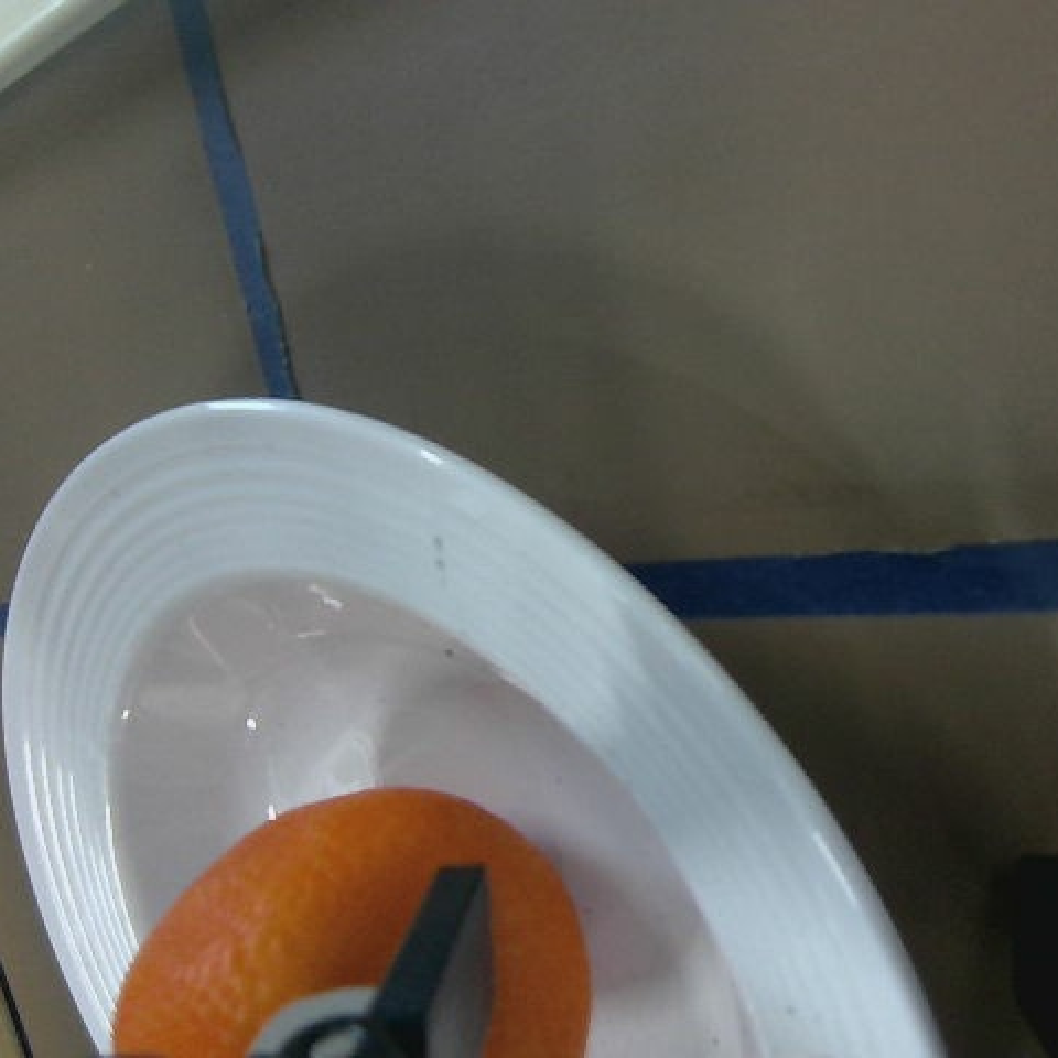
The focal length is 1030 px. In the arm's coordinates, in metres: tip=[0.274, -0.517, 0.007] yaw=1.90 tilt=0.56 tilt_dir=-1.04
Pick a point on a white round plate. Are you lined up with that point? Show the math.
White round plate: pixel (283, 605)
Where the gripper would land: (772, 871)
Gap right in the image: about -0.084 m
Gap up in the image: about 0.040 m
Image right, in the arm's axes = (cos(yaw), sin(yaw)) = (cos(1.90), sin(1.90)) = (-0.323, 0.946)
Image up, in the arm's axes = (-sin(yaw), cos(yaw)) = (-0.946, -0.323)
Move = gap right * image right + gap up * image up = -0.084 * (-0.323, 0.946) + 0.040 * (-0.946, -0.323) = (-0.011, -0.092) m
New position = tip + move = (0.274, -0.517) + (-0.011, -0.092) = (0.263, -0.609) m
Distance to move = sqrt((-0.011)^2 + (-0.092)^2) = 0.093 m
Lined up (within 0.02 m)? 0.093 >= 0.02, so no
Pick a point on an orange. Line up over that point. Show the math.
Orange: pixel (307, 904)
Where the gripper would land: (772, 871)
Gap right in the image: about -0.049 m
Gap up in the image: about 0.007 m (measured in the arm's xy plane; from this camera angle, the point appears below the landing spot)
Image right, in the arm's axes = (cos(yaw), sin(yaw)) = (cos(1.90), sin(1.90)) = (-0.323, 0.946)
Image up, in the arm's axes = (-sin(yaw), cos(yaw)) = (-0.946, -0.323)
Move = gap right * image right + gap up * image up = -0.049 * (-0.323, 0.946) + 0.007 * (-0.946, -0.323) = (0.009, -0.049) m
New position = tip + move = (0.274, -0.517) + (0.009, -0.049) = (0.283, -0.566) m
Distance to move = sqrt(0.009^2 + (-0.049)^2) = 0.050 m
Lined up to begin with (within 0.02 m)? 0.050 >= 0.02, so no
